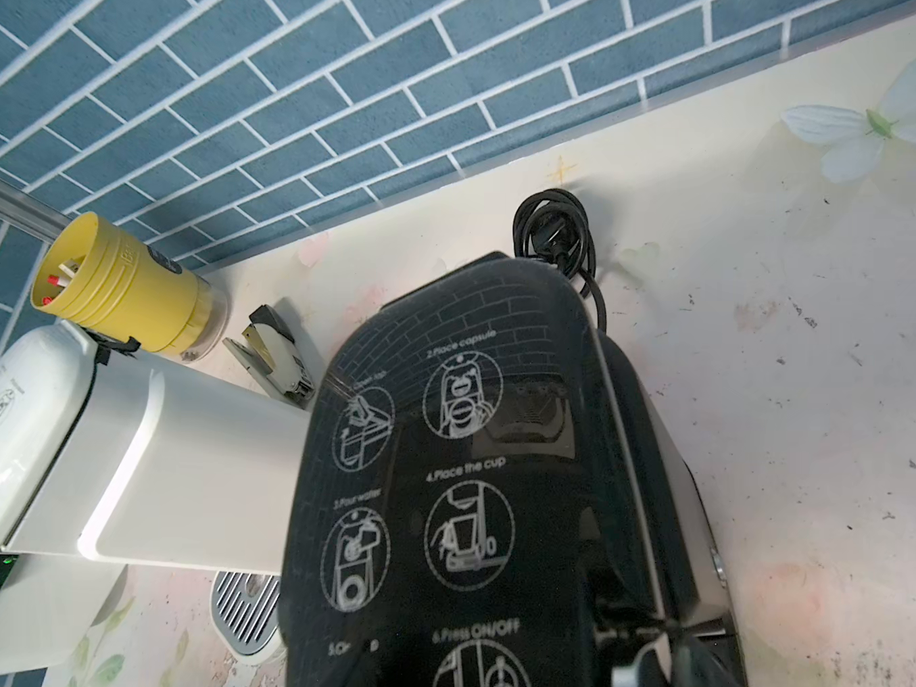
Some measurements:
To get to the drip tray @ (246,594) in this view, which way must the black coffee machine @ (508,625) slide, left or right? Left.
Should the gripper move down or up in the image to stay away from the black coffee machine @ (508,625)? Down.
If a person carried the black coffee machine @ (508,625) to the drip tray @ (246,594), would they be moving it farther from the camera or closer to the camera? Farther.
